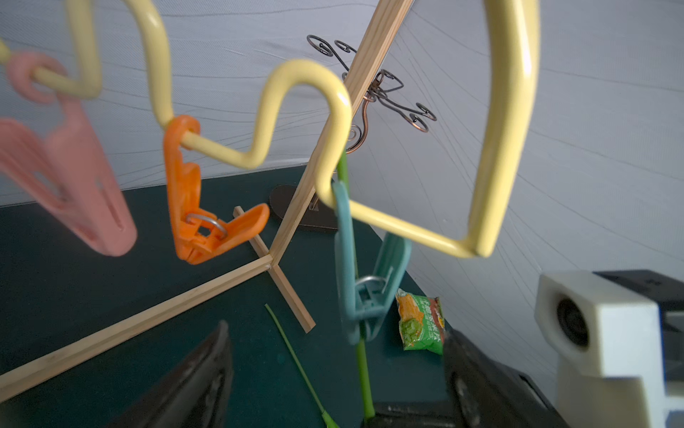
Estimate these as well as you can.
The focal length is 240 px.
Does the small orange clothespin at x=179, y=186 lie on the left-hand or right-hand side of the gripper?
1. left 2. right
1. left

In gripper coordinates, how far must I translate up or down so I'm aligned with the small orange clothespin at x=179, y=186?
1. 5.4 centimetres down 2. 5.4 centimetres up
2. 5.4 centimetres up

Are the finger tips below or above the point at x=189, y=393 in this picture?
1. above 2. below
1. above

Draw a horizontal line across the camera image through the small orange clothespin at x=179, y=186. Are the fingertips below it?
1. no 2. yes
2. yes

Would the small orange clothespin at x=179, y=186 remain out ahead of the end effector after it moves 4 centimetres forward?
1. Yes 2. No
2. No

